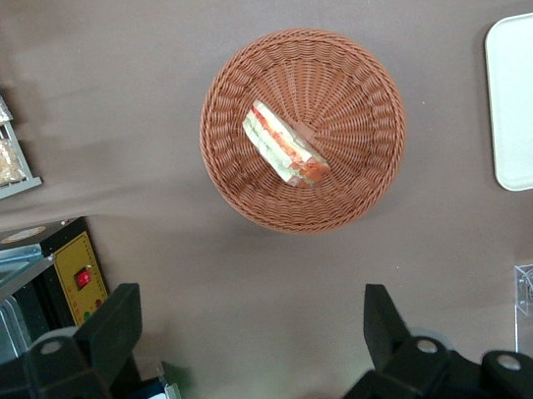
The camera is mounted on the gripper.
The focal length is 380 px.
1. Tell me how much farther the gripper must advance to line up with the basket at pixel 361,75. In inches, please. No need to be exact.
16 in
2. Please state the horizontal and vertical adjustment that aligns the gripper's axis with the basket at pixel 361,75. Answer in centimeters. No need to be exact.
right 13 cm; up 12 cm
